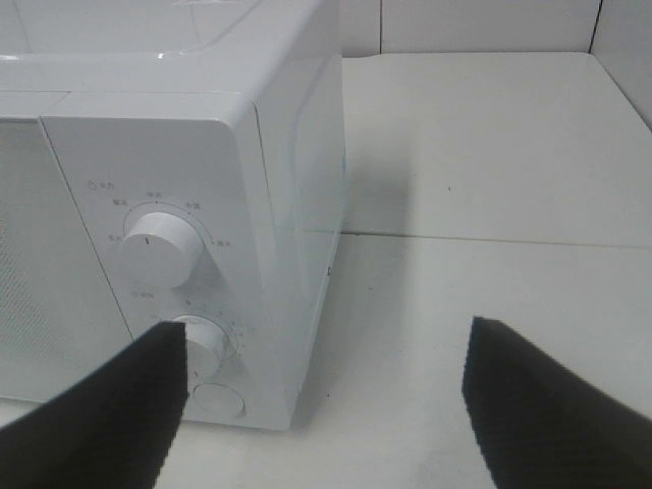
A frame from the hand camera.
Query: State whether the round button at pixel x=216, y=397 appears left or right of the gripper.
Result: Left.
Query: Checking: how far is the microwave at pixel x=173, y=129 from my camera right now?
Result: 9.0 inches.
Query: my fingertips and the knob at pixel x=161, y=250, less than 10 inches apart?
Result: Yes.
Query: Check the wrist cam and decide if the hand goes up or down to aim at the microwave.
Result: Up.
